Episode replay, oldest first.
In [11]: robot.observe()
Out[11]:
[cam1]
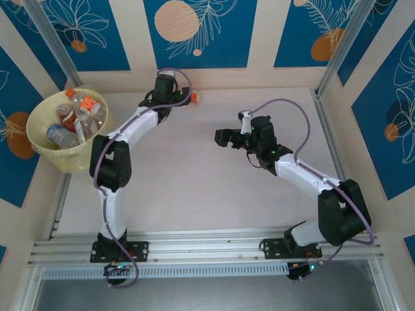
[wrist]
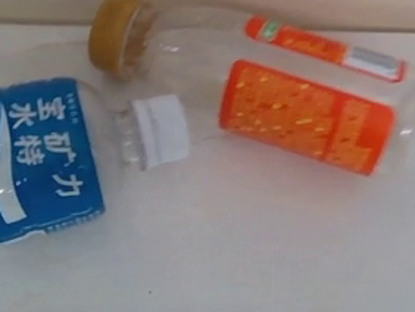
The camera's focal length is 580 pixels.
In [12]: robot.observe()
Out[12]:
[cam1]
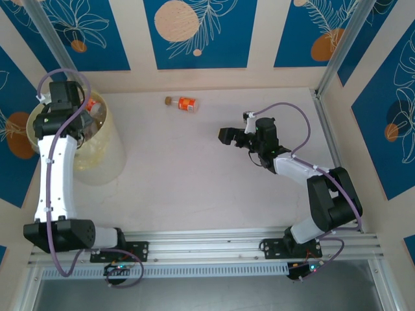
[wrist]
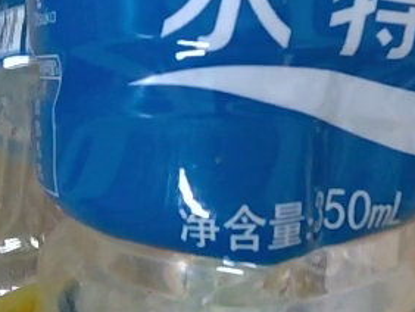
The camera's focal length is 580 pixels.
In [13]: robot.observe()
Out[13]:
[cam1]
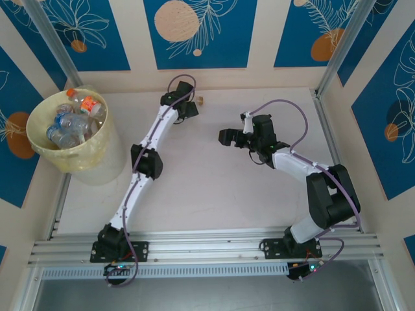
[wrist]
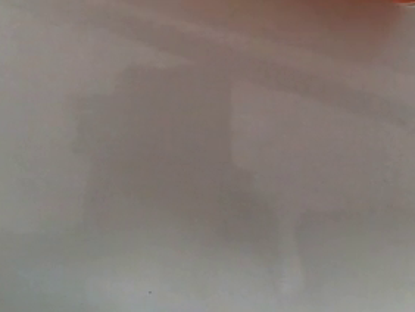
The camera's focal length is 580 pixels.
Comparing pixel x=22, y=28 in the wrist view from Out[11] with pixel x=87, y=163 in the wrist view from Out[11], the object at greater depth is pixel x=22, y=28 in the wrist view from Out[11].
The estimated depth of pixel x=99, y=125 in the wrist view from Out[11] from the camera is 239 millimeters.
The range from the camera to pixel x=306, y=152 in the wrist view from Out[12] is 62 millimeters.
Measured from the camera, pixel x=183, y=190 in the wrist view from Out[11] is 287 millimeters away.
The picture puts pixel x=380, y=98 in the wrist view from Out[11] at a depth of 247 millimeters.
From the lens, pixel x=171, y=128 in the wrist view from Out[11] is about 253 millimeters away.
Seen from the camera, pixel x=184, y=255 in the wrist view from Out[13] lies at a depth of 107 millimeters.
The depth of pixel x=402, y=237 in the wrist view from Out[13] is 111 millimeters.
